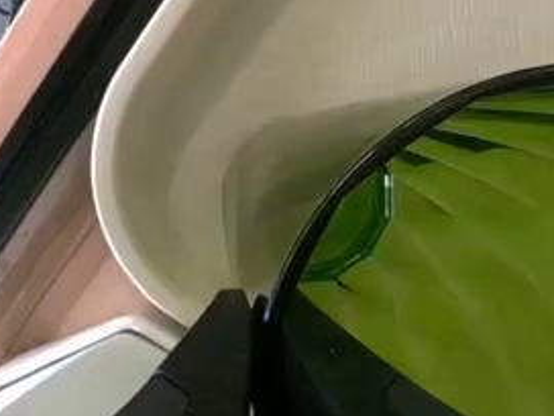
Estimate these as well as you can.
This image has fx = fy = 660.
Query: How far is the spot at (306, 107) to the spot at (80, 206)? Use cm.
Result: 9.6 centimeters
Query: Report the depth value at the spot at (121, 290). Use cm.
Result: 25.6 centimeters
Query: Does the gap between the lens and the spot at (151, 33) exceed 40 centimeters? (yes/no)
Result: No
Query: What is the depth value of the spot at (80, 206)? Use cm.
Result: 25.2 centimeters
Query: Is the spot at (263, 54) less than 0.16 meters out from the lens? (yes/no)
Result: No
